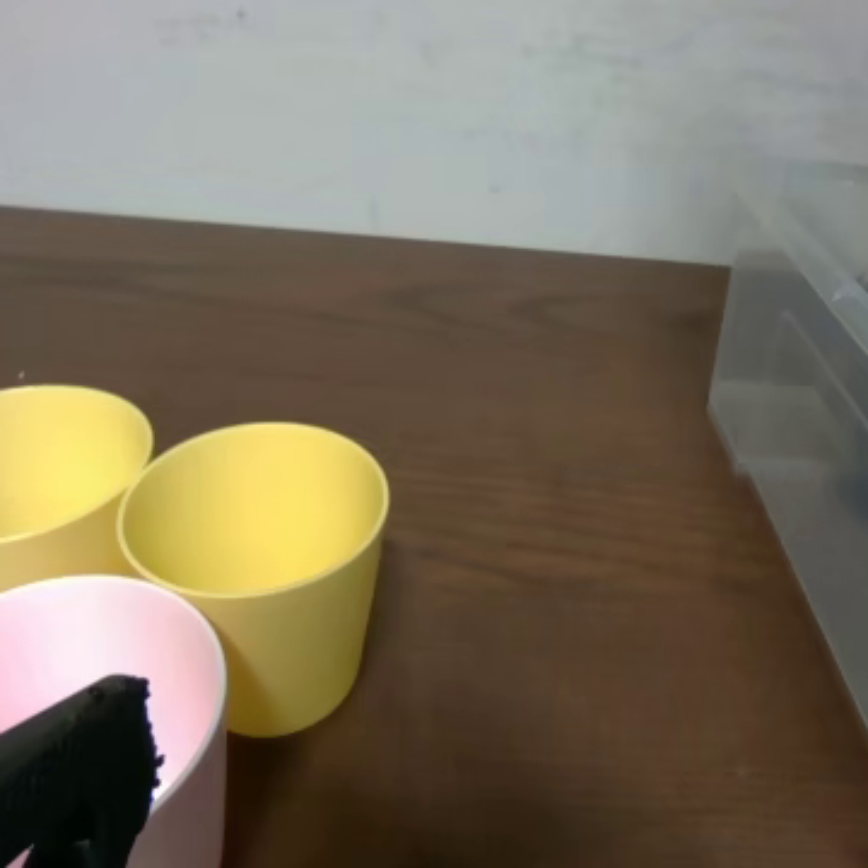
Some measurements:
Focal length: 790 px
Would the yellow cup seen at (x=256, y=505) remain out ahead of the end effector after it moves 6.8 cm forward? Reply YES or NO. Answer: YES
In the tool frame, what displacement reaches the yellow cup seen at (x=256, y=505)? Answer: left 8.9 cm; down 7.0 cm; forward 16.4 cm
